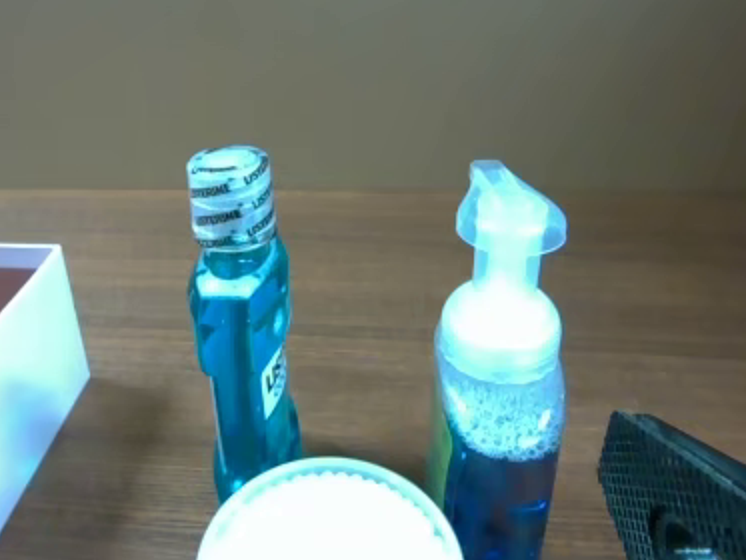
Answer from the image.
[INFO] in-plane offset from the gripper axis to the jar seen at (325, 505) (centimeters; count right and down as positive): [0.5, 10.8]
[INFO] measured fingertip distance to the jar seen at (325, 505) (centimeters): 13.5
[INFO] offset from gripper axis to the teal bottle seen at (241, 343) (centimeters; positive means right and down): [-2.5, 7.4]
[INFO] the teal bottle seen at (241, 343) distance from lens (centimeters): 23.7
